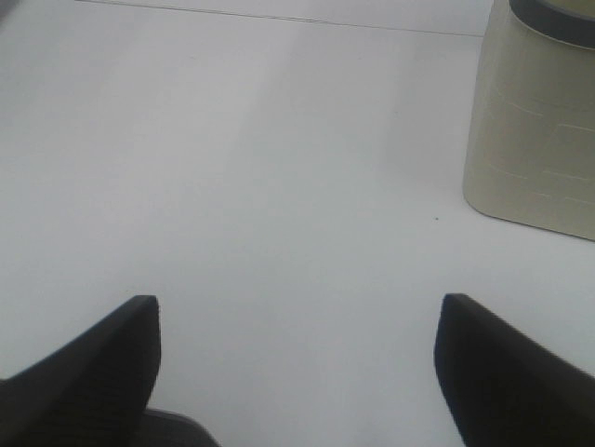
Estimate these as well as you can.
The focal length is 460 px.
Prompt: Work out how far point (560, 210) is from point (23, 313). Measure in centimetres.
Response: From point (560, 210) to point (23, 313) it is 47.4 cm.

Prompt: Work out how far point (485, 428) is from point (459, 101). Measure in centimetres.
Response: From point (485, 428) to point (459, 101) it is 53.3 cm.

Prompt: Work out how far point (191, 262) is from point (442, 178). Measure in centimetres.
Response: From point (191, 262) to point (442, 178) it is 27.0 cm.

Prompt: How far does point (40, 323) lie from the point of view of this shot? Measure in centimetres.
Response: The distance from the camera to point (40, 323) is 38.5 cm.

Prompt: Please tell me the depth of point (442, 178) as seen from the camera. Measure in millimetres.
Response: From where the picture was taken, point (442, 178) is about 491 mm away.

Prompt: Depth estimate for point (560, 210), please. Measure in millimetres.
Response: The range from the camera to point (560, 210) is 424 mm.

